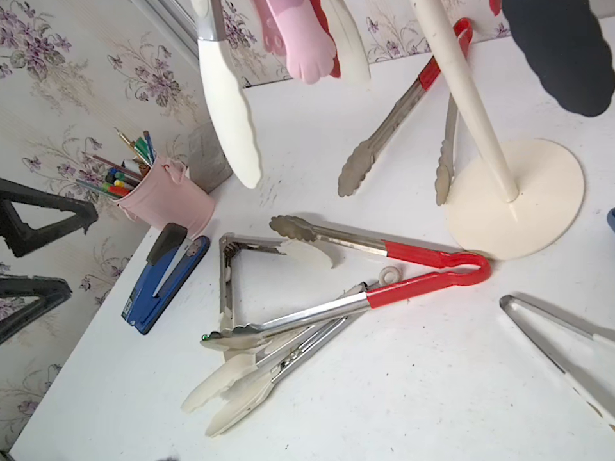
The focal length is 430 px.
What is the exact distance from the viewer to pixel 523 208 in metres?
0.393

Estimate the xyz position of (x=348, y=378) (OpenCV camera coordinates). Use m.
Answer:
(0.043, 0.137, 0.422)

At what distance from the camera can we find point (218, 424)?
1.575 ft

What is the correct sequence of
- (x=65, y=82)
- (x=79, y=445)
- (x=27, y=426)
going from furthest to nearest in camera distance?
(x=65, y=82), (x=27, y=426), (x=79, y=445)

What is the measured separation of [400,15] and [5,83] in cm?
61.3

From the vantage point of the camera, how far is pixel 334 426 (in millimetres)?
404

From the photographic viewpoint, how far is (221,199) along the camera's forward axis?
754mm

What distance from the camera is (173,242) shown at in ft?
2.218

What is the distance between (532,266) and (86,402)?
62.9cm

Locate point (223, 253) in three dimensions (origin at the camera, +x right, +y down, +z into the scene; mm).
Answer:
(-109, 31, 632)

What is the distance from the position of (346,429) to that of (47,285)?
0.259 meters

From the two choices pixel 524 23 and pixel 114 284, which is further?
pixel 114 284

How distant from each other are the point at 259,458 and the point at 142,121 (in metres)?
0.661

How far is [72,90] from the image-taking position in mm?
820

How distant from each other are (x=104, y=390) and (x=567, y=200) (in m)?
0.643

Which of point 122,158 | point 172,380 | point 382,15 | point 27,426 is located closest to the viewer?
point 172,380

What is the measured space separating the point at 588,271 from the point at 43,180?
2.673 ft

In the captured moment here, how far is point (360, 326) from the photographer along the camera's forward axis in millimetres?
445

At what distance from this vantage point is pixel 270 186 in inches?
27.12

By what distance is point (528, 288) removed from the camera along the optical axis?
354mm

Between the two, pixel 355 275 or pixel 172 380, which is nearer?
pixel 355 275

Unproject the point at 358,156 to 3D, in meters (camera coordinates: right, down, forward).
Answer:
(0.070, -0.088, 0.554)

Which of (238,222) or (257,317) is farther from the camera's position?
(238,222)
